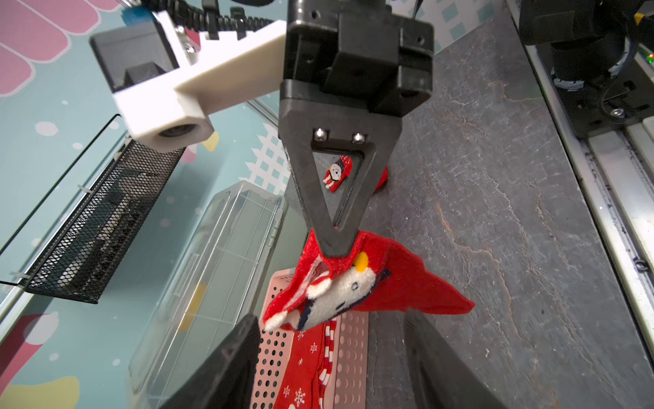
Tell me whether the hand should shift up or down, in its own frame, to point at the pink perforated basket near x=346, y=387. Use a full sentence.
In the gripper's frame, the vertical direction toward the pink perforated basket near x=346, y=387 is down.
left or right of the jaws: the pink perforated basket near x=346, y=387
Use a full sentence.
Measured against the claw, the pink perforated basket near x=346, y=387 lies right.
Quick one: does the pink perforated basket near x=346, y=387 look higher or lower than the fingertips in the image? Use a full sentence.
In the image, the pink perforated basket near x=346, y=387 appears lower than the fingertips.
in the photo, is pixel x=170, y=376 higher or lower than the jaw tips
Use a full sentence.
In the photo, pixel x=170, y=376 appears lower than the jaw tips.
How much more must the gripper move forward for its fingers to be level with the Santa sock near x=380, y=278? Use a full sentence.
Depth-wise, along the approach, the Santa sock near x=380, y=278 lies in front of the fingers by 6.2 cm.
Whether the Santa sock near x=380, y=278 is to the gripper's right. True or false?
True
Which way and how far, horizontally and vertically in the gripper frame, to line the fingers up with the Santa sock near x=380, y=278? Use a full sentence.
To line the gripper up with the Santa sock near x=380, y=278 in its own frame, it should move 3.7 cm right and 3.7 cm down.
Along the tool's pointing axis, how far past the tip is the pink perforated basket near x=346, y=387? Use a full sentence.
The approach depth from the fingertips to the pink perforated basket near x=346, y=387 is about 10.0 cm.
